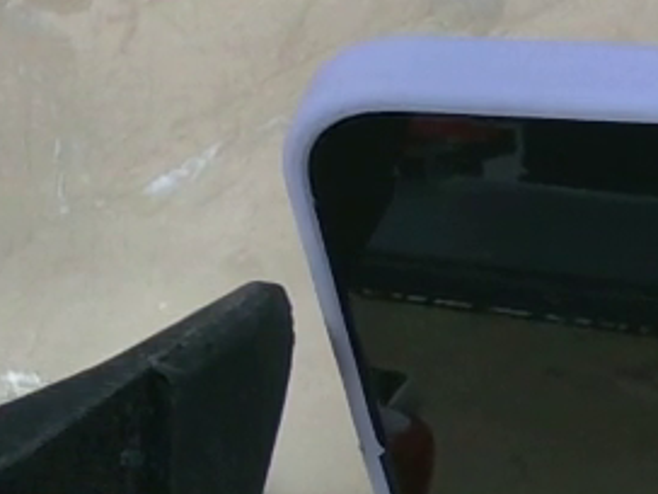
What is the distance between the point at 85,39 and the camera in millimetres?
323

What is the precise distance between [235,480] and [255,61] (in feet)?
0.624

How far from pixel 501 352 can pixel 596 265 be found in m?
0.021

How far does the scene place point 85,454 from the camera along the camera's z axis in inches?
3.94

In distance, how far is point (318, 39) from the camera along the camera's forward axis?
304 mm

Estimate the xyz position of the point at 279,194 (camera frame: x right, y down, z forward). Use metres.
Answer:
(-0.012, -0.014, 0.300)

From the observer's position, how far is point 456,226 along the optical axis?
0.394 ft

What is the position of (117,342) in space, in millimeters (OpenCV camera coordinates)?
(-53, 25, 305)

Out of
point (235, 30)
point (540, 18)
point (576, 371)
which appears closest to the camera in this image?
point (576, 371)

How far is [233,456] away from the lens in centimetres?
13.5

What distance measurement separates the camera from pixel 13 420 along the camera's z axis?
0.347ft

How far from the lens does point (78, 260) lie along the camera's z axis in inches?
12.29

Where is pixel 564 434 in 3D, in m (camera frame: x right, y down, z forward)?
(0.032, 0.026, 0.144)

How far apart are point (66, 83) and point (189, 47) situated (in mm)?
36

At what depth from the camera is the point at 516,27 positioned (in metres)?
0.289

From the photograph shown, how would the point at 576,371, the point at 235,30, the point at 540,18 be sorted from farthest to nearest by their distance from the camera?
the point at 235,30 → the point at 540,18 → the point at 576,371

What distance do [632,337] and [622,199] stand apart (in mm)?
23

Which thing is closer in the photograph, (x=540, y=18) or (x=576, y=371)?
(x=576, y=371)

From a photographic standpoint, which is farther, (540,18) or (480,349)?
(540,18)

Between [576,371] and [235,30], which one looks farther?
[235,30]

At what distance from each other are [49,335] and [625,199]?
0.227 m

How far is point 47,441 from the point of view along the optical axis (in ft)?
0.320

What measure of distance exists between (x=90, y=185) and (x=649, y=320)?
0.717ft
